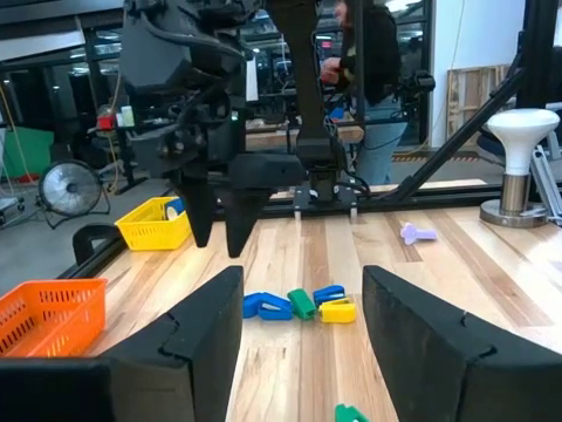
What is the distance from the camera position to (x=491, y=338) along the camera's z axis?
0.065m

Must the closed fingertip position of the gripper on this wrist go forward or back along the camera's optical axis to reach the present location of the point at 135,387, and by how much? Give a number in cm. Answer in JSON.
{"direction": "back", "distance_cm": 7.1}

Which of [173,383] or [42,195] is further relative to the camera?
[42,195]

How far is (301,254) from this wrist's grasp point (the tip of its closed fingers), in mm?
481

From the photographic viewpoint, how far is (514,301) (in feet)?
1.390

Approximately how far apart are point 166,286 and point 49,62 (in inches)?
207.01

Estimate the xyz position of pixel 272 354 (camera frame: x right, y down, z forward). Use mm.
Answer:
(-9, 143, 375)

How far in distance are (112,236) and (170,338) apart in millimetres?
666

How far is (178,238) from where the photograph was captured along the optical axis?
2.142ft

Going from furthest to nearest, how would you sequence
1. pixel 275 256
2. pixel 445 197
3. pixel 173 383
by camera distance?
pixel 445 197, pixel 275 256, pixel 173 383

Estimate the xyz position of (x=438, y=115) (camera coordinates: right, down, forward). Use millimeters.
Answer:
(1896, -1150, 4614)

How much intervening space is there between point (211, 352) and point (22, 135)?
5.698 m

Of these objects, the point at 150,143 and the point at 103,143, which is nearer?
the point at 150,143

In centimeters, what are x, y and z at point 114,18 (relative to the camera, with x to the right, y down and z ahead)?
(-203.6, -235.0, 455.2)

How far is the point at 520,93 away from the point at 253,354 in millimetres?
626

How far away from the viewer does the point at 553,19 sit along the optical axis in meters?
0.620

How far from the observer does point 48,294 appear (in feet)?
1.445

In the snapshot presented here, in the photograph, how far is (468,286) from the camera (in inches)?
18.12

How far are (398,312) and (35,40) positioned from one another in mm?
5757

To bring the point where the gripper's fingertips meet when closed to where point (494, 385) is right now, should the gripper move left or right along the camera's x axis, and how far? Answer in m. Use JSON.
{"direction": "right", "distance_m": 0.023}

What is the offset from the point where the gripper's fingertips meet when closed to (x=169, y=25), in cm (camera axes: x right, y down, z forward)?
(-9.1, -15.9, 17.2)

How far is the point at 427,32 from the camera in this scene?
14.412 feet

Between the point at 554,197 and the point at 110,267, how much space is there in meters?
0.726

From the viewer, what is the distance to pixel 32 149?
15.520 feet

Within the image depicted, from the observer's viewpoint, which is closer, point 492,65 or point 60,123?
point 492,65

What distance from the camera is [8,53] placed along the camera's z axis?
14.842ft

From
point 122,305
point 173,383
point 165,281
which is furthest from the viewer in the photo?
point 165,281
